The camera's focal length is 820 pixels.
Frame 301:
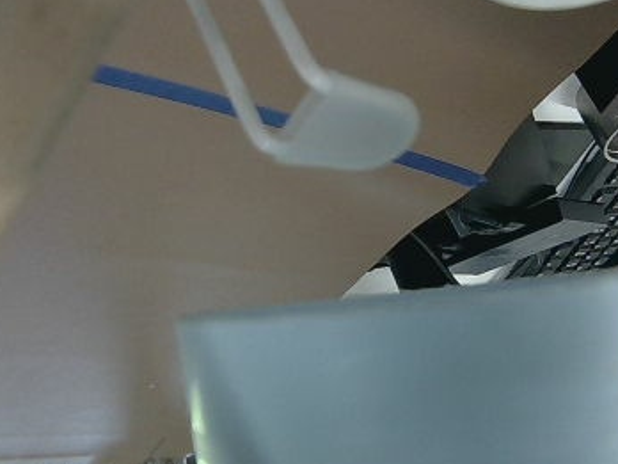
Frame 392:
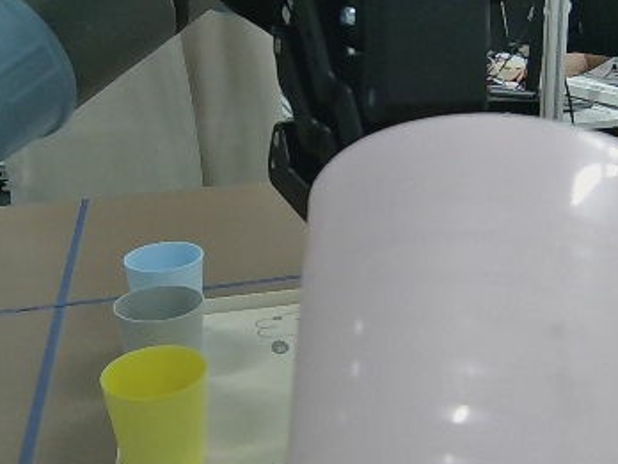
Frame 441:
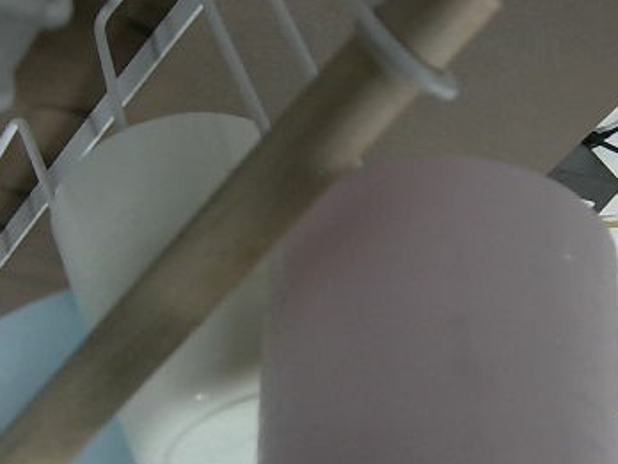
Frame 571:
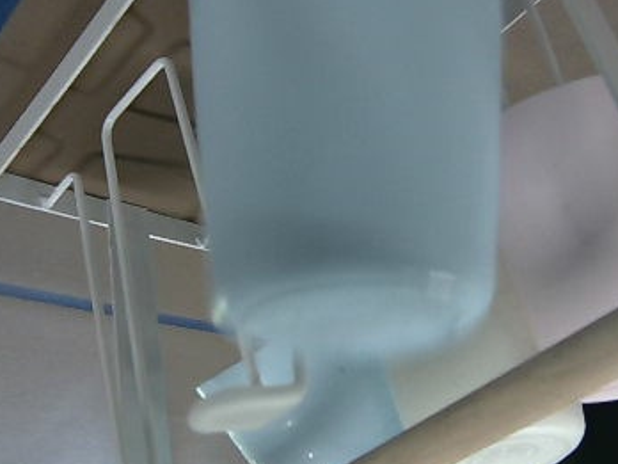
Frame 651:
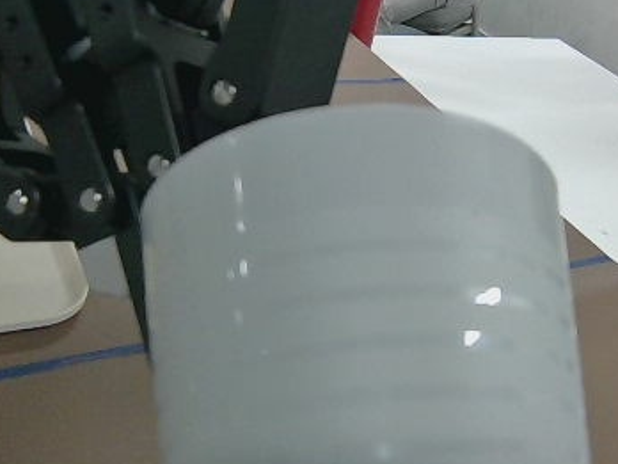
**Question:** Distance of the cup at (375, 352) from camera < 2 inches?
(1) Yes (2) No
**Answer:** (2) No

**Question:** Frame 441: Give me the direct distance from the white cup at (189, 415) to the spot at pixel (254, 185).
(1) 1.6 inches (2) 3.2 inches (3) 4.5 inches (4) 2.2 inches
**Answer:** (2) 3.2 inches

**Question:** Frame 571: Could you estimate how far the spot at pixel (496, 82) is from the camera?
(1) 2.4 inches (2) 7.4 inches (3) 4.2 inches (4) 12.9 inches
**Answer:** (2) 7.4 inches

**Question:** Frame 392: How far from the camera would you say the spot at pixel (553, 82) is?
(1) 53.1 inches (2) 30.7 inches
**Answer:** (1) 53.1 inches

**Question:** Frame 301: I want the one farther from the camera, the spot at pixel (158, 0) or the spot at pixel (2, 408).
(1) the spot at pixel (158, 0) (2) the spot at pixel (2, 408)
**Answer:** (2) the spot at pixel (2, 408)

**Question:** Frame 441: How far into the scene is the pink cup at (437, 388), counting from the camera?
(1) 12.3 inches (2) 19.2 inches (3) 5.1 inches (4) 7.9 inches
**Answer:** (3) 5.1 inches

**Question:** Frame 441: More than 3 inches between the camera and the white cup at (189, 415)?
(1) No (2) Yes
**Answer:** (2) Yes

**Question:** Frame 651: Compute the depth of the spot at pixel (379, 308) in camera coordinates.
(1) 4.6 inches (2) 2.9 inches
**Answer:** (1) 4.6 inches

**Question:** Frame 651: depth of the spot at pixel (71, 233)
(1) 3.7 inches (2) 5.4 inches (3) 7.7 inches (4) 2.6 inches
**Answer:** (3) 7.7 inches

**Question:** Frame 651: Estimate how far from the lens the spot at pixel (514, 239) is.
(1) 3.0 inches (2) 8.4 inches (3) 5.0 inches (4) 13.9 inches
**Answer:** (3) 5.0 inches

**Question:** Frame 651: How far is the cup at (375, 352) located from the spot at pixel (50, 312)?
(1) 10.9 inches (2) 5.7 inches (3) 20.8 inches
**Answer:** (3) 20.8 inches

